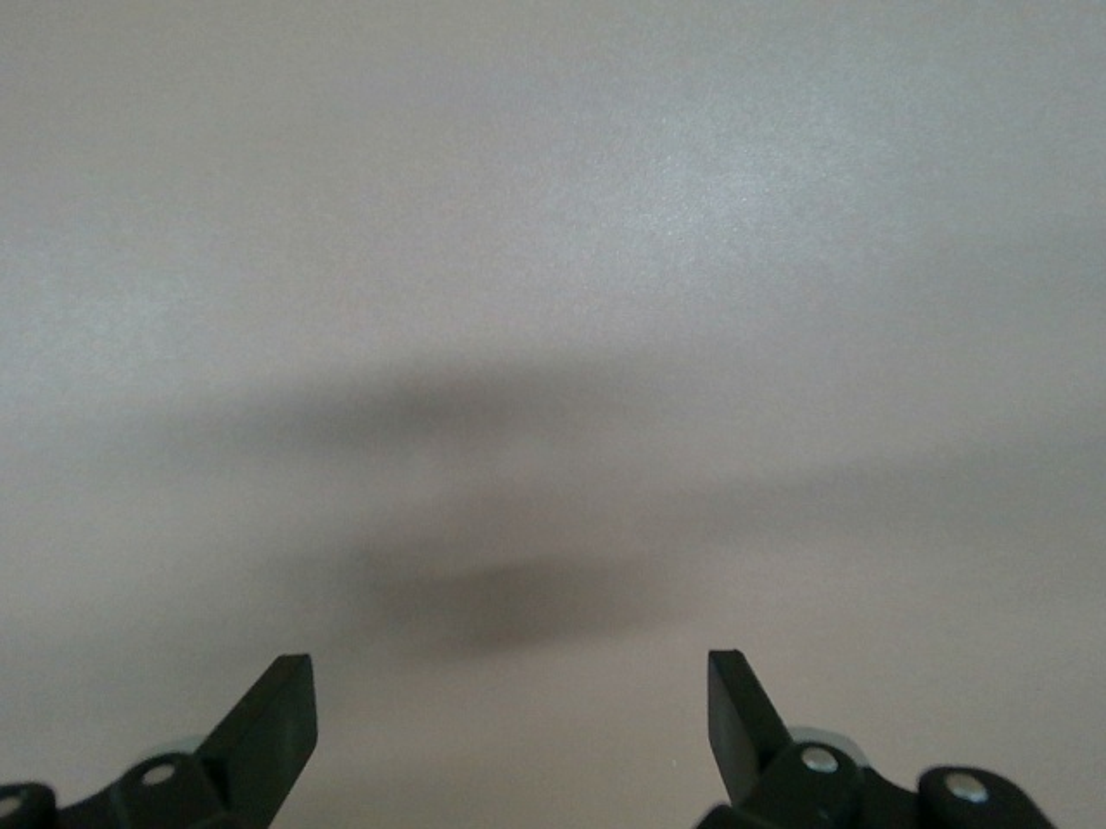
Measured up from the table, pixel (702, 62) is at 0 mm.
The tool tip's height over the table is 109 mm.
